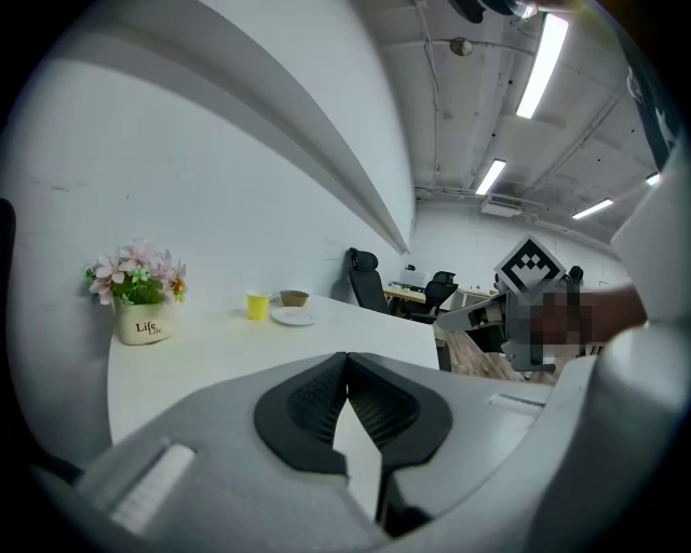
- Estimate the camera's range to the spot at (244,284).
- about 0.49 m
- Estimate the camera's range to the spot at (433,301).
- about 1.93 m
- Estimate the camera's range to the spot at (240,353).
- about 0.28 m
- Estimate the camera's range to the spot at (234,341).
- about 0.31 m
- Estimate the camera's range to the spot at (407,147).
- about 2.23 m
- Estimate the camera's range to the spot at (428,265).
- about 4.26 m
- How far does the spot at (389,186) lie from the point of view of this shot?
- about 1.33 m
